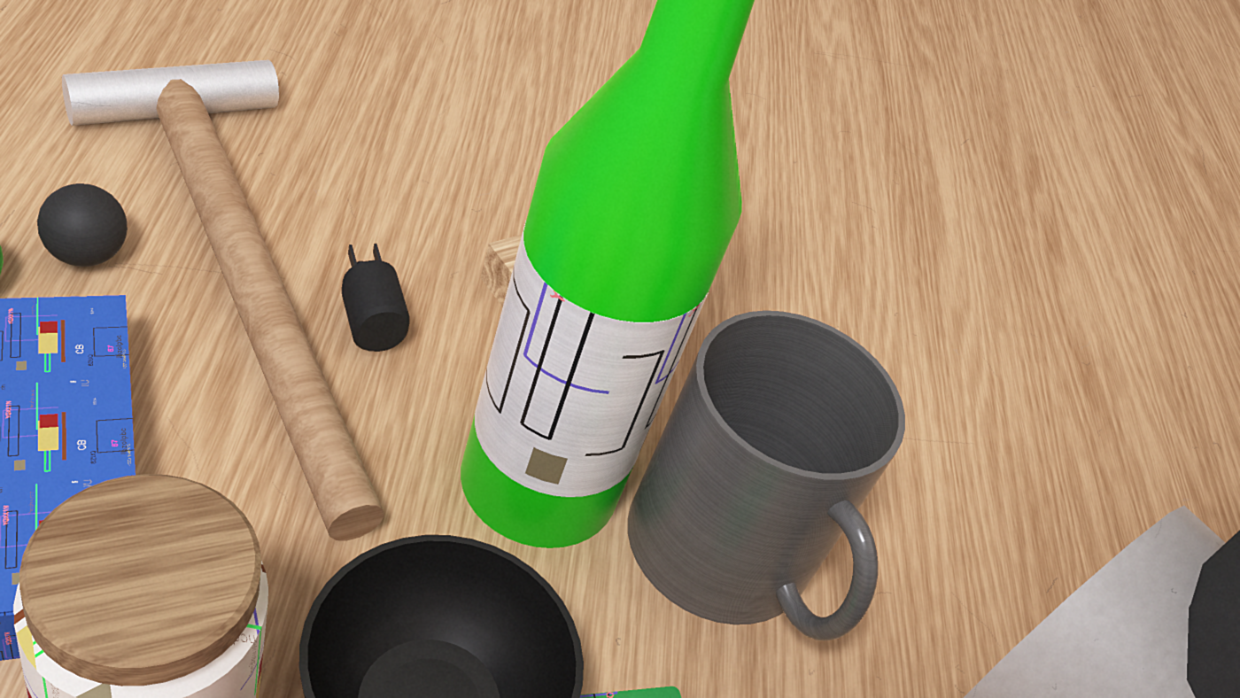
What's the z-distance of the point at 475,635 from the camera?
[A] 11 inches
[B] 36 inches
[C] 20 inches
[C]
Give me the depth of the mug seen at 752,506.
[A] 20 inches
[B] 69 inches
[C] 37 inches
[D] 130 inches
[A]
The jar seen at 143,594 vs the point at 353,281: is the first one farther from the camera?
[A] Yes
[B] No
[B]
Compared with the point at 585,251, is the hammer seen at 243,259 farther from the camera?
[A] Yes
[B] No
[A]
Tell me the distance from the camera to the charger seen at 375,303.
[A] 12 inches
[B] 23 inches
[B]
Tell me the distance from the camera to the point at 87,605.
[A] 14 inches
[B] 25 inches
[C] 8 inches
[A]
